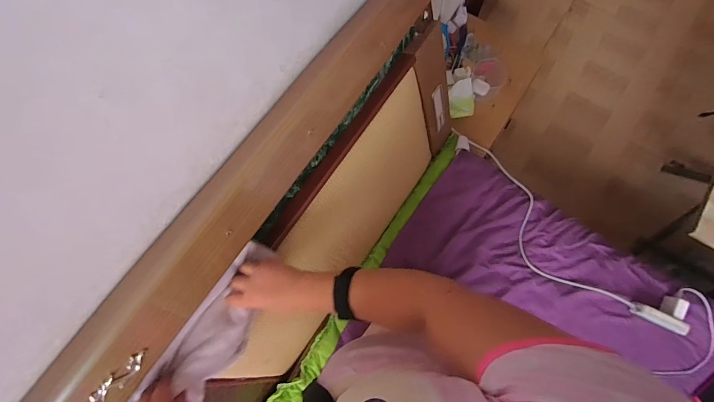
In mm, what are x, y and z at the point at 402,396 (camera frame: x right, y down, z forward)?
(34, 143, 247)

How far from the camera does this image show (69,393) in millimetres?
421

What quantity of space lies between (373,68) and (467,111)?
58.1 centimetres

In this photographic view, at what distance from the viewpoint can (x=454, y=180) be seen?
99.0 cm

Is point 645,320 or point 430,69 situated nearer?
point 430,69

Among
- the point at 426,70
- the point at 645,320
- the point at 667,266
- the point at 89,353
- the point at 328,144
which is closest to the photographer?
the point at 89,353

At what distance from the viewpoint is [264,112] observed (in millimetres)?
517

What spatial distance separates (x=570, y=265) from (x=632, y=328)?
20.1 cm

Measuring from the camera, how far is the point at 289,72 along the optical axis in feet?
1.707

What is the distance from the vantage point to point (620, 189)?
134.5 centimetres

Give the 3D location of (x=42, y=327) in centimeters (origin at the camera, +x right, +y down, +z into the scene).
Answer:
(-37.2, 14.9, 39.9)

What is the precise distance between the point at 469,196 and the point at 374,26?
59.3cm

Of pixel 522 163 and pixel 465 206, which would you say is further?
pixel 522 163

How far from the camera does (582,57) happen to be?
169.4cm

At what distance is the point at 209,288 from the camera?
20.05 inches

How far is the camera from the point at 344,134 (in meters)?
0.658

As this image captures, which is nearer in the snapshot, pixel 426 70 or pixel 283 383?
pixel 426 70

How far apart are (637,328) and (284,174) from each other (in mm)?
970

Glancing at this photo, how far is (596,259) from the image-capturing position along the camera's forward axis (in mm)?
929

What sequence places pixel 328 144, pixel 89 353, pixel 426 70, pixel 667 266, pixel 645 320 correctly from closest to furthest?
pixel 89 353 → pixel 328 144 → pixel 426 70 → pixel 645 320 → pixel 667 266

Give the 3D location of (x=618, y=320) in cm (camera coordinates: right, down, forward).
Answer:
(67.7, 30.9, 87.0)

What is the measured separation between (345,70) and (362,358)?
1.397 feet

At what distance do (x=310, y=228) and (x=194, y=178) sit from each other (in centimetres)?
23.6
